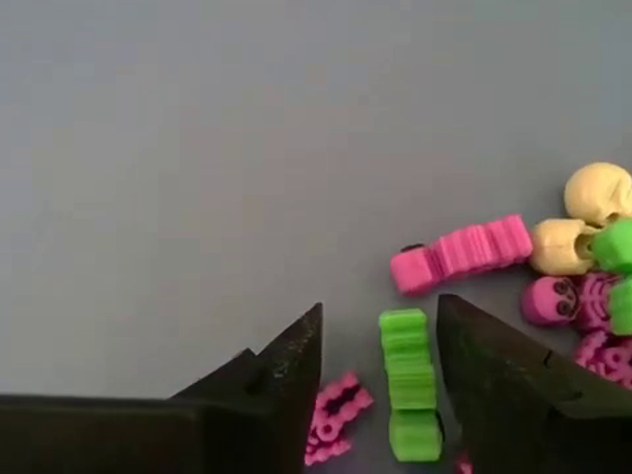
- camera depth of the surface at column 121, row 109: 14.4 centimetres.
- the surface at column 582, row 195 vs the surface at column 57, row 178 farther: The surface at column 57, row 178.
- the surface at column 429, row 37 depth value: 13.9 centimetres.
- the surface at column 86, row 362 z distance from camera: 11.7 centimetres.
